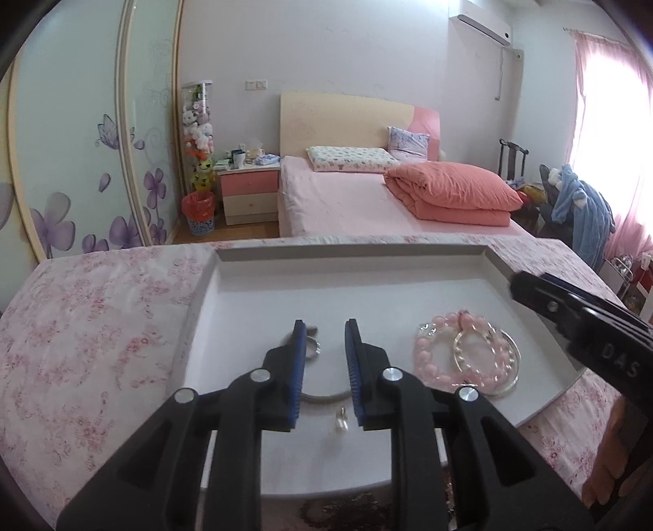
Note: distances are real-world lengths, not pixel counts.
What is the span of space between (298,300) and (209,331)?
8.3 cm

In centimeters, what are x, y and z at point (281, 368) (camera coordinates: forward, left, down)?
(8.3, 1.6, 3.6)

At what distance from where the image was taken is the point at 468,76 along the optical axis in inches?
67.41

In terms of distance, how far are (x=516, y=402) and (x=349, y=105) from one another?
7.092ft

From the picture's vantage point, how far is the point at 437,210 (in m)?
1.09

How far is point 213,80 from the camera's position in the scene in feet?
4.74

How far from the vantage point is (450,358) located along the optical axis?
0.17 meters

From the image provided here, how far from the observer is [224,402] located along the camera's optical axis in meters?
0.06

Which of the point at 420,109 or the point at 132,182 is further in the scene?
the point at 420,109

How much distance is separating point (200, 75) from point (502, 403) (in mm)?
2352

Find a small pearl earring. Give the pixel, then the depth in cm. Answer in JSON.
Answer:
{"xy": [342, 421], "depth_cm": 13.7}

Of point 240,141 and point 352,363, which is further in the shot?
point 240,141

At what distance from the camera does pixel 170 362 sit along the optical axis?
0.16 meters

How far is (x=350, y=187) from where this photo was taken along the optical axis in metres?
1.40

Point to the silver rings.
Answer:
(312, 347)

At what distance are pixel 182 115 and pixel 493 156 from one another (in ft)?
10.61

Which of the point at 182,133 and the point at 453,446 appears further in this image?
the point at 182,133

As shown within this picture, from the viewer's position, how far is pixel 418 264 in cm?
26.7

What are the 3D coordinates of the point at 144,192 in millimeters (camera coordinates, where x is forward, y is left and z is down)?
(1192, 1107, -456)
